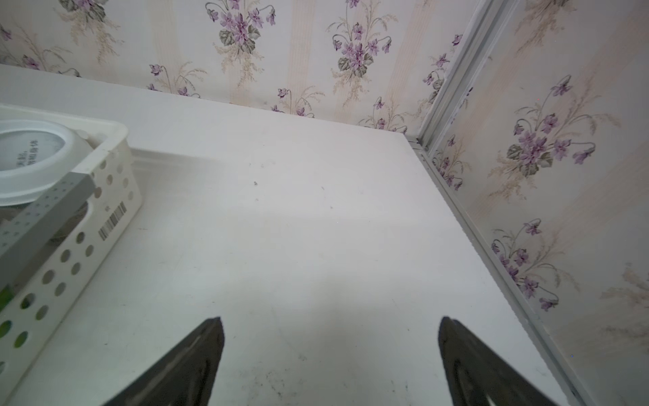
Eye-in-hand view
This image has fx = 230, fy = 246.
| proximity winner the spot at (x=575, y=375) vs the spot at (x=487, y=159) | the spot at (x=575, y=375) |
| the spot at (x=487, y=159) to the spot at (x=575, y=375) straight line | 29.8 cm |
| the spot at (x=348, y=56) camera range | 44.6 cm |
